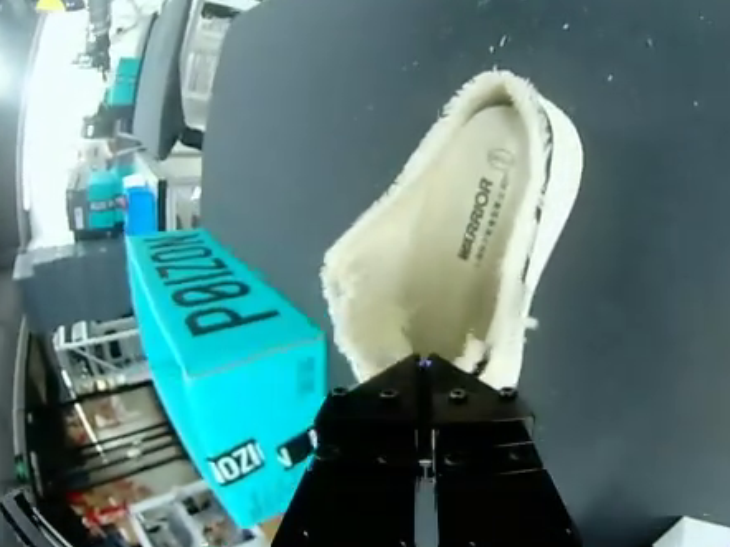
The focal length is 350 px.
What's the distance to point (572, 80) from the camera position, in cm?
Somewhere near 15.0 centimeters.
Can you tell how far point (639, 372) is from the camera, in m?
Its depth is about 0.153 meters.
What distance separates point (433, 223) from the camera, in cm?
Around 19.5 centimeters.
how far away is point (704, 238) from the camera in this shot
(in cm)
Roughly 11.5 centimeters.
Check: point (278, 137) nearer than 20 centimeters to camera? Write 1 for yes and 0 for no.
0
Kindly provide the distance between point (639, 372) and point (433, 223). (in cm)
Roughly 15.6 centimeters in a straight line.
